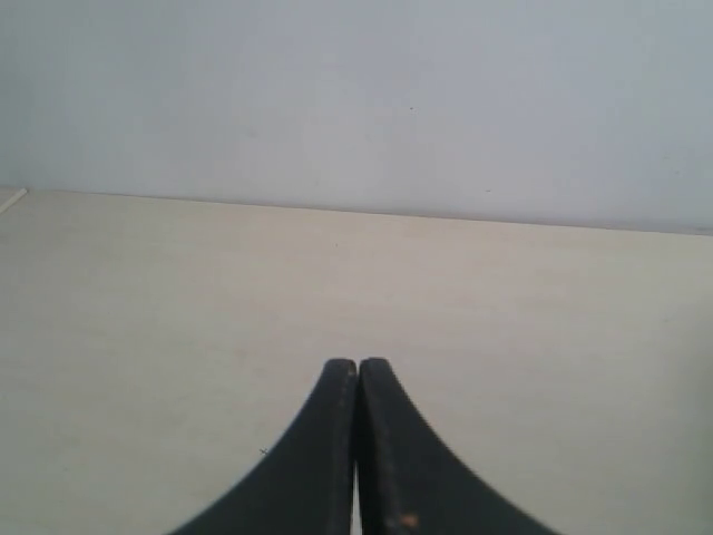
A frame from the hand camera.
line length the point at (227,359) to the point at (660,203) (inches): 21.1
the point at (679,318) depth from viewpoint (inches): 22.4
spatial distance the point at (622,22) to the point at (538,103) (inches): 4.3
the point at (660,203) range from camera (inches): 25.8
